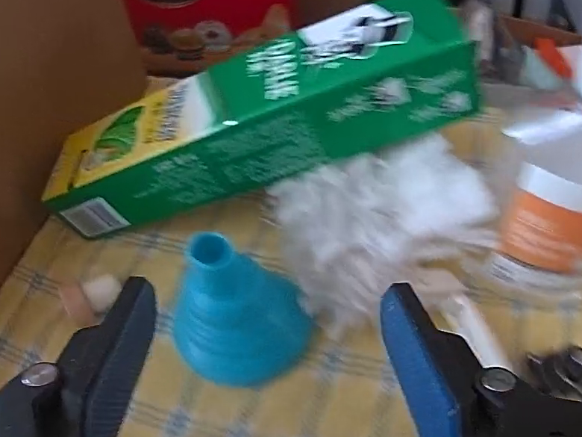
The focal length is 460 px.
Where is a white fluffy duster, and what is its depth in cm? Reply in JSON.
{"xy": [376, 224], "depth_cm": 18.8}
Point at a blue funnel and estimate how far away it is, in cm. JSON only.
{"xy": [238, 317], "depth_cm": 17.6}
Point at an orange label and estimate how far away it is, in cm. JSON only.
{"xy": [570, 194], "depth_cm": 14.2}
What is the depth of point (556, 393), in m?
0.155
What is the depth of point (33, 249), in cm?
26.1
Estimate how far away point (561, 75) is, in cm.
56.0
